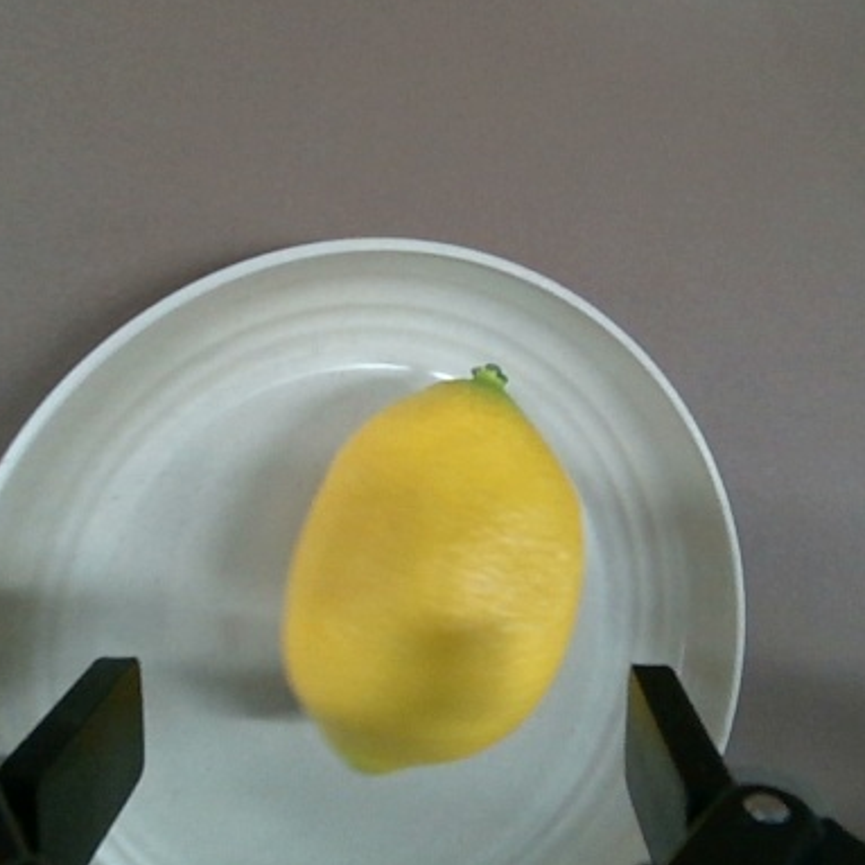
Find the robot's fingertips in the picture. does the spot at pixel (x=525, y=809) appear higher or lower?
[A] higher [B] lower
[B] lower

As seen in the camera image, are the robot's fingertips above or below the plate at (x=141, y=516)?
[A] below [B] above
[A] below

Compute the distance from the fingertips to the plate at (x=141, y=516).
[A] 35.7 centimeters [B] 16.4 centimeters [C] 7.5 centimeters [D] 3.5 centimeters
[C] 7.5 centimeters

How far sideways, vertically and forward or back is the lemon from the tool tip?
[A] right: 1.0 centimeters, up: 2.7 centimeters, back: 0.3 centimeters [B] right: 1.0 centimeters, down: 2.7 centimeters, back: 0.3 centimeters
[A] right: 1.0 centimeters, up: 2.7 centimeters, back: 0.3 centimeters

